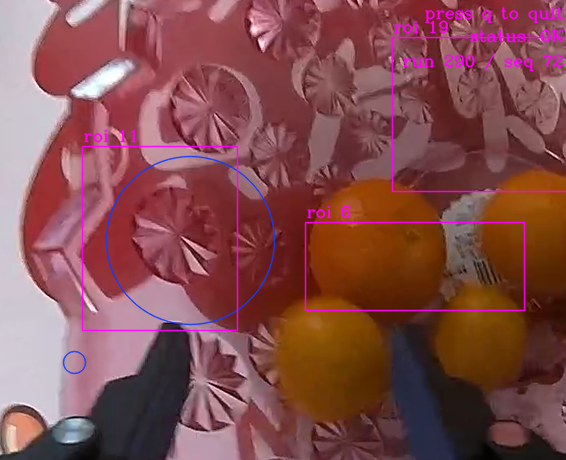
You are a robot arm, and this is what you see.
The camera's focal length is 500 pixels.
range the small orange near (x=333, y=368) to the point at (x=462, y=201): 9 cm.
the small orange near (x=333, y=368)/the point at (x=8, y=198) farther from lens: The point at (x=8, y=198).
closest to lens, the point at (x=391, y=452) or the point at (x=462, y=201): The point at (x=391, y=452).
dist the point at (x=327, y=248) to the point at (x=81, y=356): 8 cm.
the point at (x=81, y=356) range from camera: 11 cm.
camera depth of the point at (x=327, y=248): 15 cm.
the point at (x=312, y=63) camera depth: 18 cm.
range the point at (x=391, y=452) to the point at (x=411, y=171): 10 cm.
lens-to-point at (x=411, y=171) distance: 19 cm.
